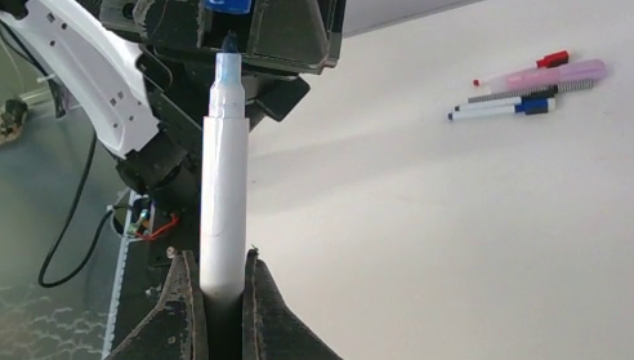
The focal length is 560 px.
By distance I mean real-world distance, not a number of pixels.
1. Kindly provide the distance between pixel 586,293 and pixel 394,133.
Roughly 27.5 centimeters.
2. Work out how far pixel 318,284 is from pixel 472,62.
Roughly 35.1 centimeters.
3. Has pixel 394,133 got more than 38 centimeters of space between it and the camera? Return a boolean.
True
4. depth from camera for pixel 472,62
Roughly 74.1 centimeters.
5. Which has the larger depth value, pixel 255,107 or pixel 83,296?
Pixel 83,296.
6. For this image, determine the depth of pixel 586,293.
Roughly 53.2 centimeters.
